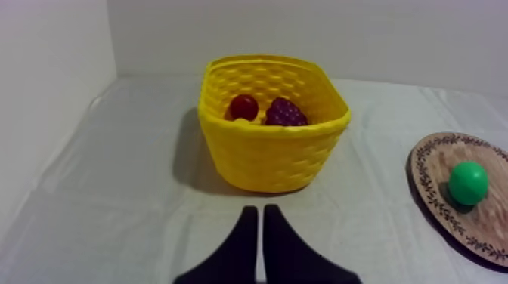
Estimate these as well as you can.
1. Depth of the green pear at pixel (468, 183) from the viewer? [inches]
12.8 in
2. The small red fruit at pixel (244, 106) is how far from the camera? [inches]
18.9 in
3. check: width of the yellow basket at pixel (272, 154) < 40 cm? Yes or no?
yes
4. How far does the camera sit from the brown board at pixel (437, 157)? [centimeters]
42.1 cm
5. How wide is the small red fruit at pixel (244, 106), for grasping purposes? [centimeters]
4.9 cm
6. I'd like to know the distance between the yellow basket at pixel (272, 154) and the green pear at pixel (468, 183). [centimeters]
28.1 cm
